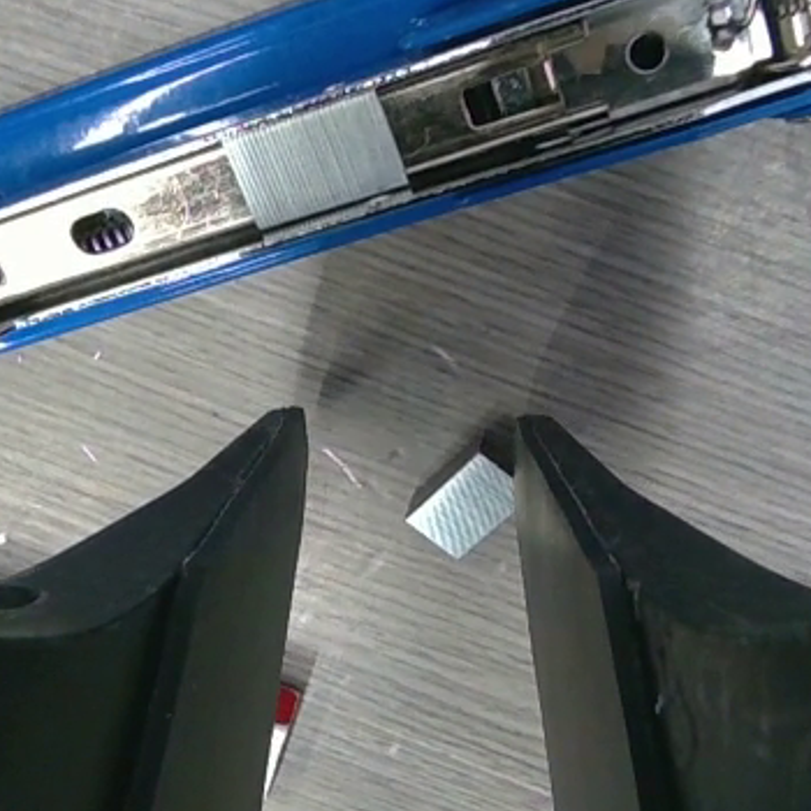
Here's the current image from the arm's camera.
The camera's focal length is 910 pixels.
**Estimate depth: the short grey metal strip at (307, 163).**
Approximately 0.109 m.

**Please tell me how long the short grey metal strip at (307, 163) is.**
close to 0.020 m

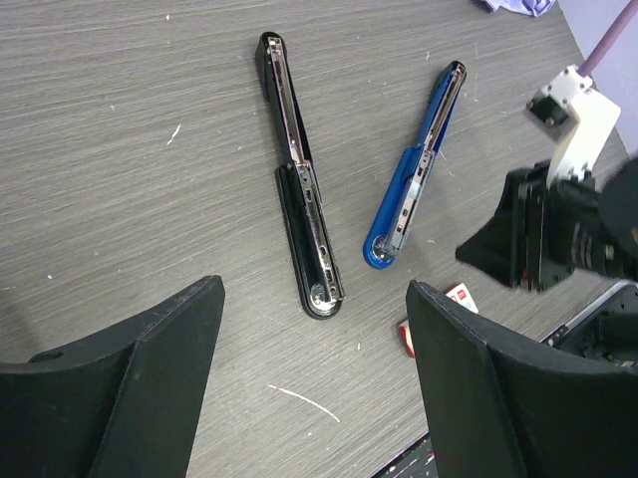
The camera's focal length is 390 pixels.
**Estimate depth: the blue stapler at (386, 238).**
Approximately 0.406 m.

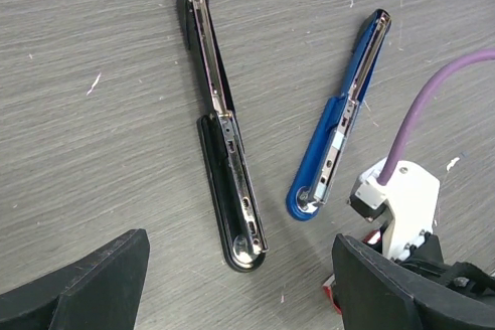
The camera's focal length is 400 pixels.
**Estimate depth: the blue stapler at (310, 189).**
Approximately 0.403 m.

